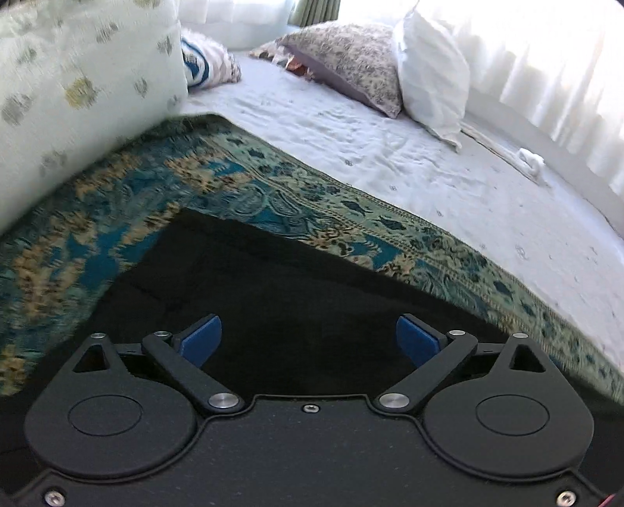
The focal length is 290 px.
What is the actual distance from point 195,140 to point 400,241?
1.077 ft

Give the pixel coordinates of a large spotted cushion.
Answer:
(70, 98)

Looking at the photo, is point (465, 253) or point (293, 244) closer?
point (293, 244)

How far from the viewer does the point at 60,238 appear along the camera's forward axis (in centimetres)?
22.1

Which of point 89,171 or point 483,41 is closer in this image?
point 89,171

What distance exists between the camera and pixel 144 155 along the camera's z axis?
0.35m

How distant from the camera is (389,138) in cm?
56.8

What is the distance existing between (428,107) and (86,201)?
75.5cm

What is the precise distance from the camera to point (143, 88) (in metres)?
0.32

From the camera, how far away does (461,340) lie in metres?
0.09

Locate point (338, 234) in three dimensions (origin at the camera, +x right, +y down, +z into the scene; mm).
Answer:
(30, -13, 317)

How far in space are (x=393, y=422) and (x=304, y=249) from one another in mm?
224

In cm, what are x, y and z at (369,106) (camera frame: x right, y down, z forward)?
(15.6, -37.9, 71.5)

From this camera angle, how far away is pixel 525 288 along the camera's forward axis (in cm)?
32.9

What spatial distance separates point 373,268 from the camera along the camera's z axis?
29.3 centimetres

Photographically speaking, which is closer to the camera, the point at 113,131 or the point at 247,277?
the point at 247,277

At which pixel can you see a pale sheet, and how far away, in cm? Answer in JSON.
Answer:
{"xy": [390, 156], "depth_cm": 50.2}

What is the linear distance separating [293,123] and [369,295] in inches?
15.50

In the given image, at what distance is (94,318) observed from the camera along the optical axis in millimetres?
178
